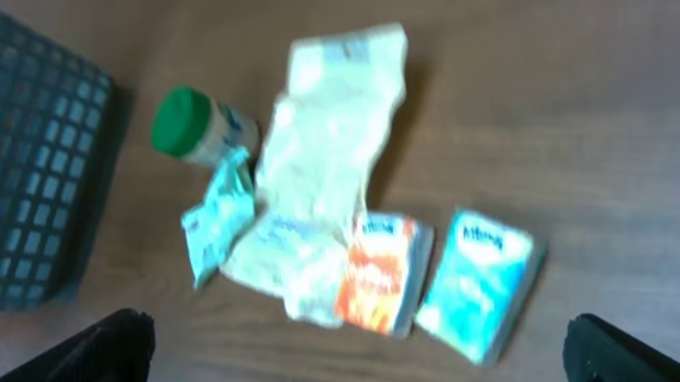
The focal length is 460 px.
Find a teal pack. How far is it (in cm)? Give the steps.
Location: (469, 311)
Endpoints: (455, 347), (502, 225)
Apparent span = sqrt((502 - 455)^2 + (347 - 225)^2) = 131 px
Actual span: about 7.3 cm
Depth = focal length * actual span / apparent span = 460 * 7.3 / 131 = 25.6 cm
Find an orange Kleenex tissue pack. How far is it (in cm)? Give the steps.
Location: (378, 297)
Endpoints: (370, 329), (400, 215)
Apparent span = sqrt((400 - 370)^2 + (329 - 215)^2) = 118 px
Actual span: about 7.6 cm
Depth = focal length * actual span / apparent span = 460 * 7.6 / 118 = 29.6 cm
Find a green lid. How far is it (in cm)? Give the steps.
Location: (184, 110)
Endpoints: (165, 152), (195, 92)
Apparent span = sqrt((195 - 165)^2 + (152 - 92)^2) = 67 px
Actual span: about 6.1 cm
Depth = focal length * actual span / apparent span = 460 * 6.1 / 67 = 41.9 cm
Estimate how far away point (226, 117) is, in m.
0.433
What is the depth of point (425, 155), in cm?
33.8
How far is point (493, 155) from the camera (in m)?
0.305
